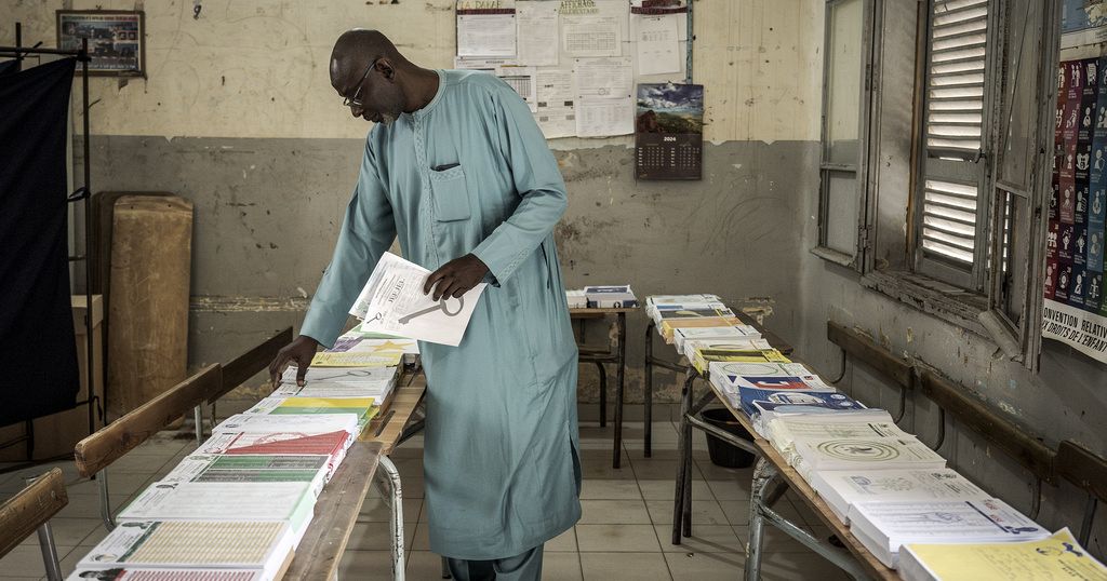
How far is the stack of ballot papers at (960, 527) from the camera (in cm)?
183.2
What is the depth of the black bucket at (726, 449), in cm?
474.6
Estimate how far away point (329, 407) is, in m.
2.50
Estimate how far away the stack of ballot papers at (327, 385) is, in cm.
278.3
